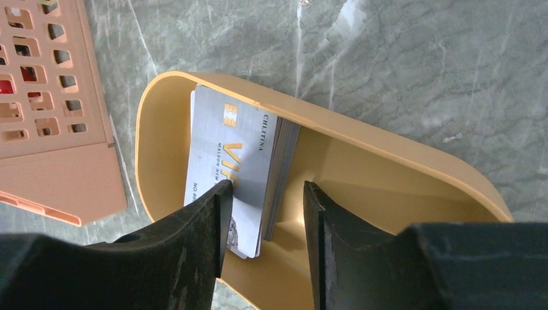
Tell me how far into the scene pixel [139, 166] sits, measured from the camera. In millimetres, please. Roughly 171 mm from the viewpoint.
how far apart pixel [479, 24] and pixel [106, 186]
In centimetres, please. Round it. 29 cm or so.
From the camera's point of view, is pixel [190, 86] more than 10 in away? No
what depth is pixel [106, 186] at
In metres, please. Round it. I'd say 0.26 m.
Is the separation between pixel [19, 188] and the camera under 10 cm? No
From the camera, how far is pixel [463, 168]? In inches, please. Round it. Roughly 4 in from the viewpoint.
